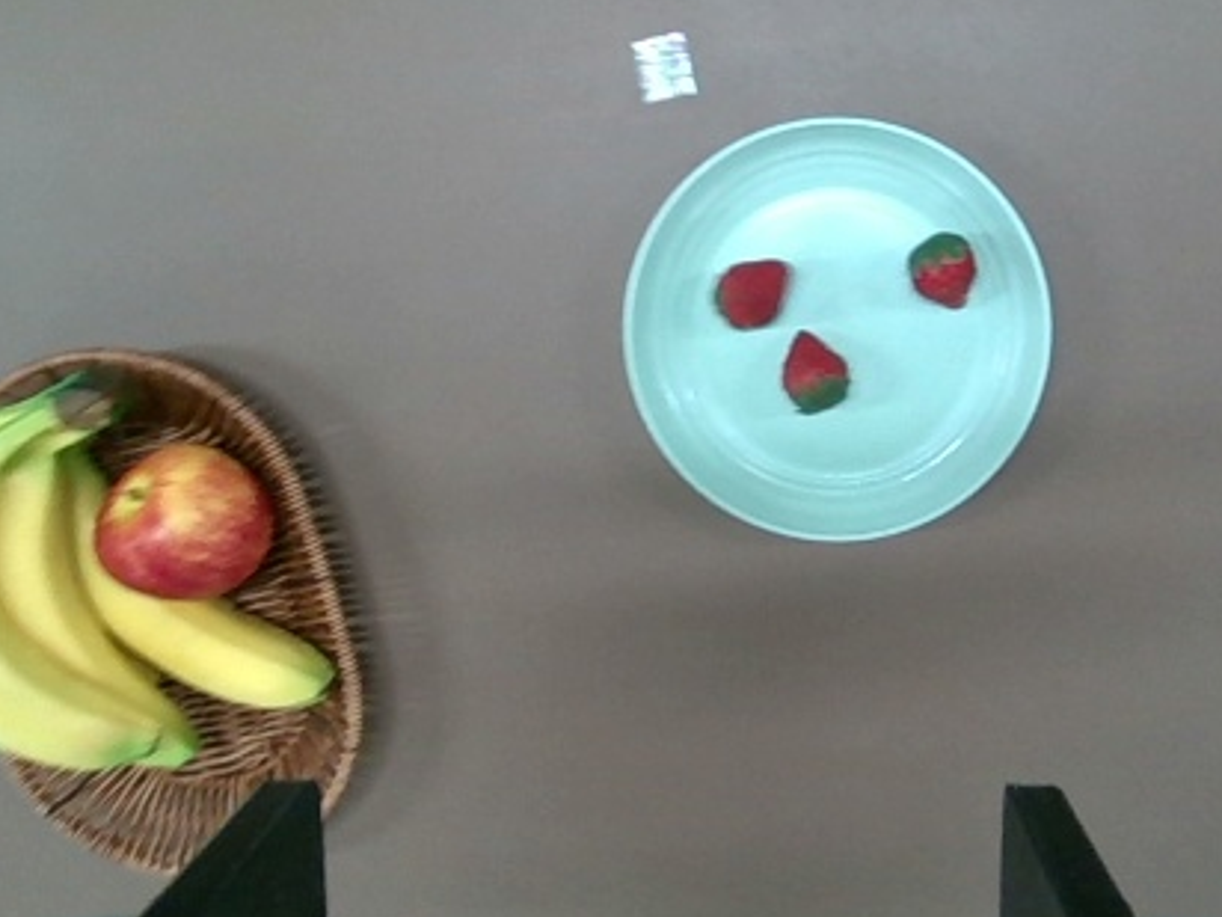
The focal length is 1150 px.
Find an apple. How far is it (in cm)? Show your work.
Pixel: (185, 514)
Endpoints: (109, 497), (272, 551)
Size in pixels = sqrt((272 - 109)**2 + (551 - 497)**2) = 172 px
Real size ~ 7.8 cm
Distance from the camera = focal length * real size / size in pixels = 1150 * 7.8 / 172 = 52.2 cm
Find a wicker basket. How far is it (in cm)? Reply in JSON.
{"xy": [229, 770], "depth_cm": 61.7}
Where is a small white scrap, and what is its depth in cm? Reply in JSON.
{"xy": [659, 72], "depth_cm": 54.8}
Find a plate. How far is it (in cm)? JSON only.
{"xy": [817, 476], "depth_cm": 55.9}
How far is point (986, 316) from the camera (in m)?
0.54
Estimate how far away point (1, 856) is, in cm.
64.3
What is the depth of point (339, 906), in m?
0.63
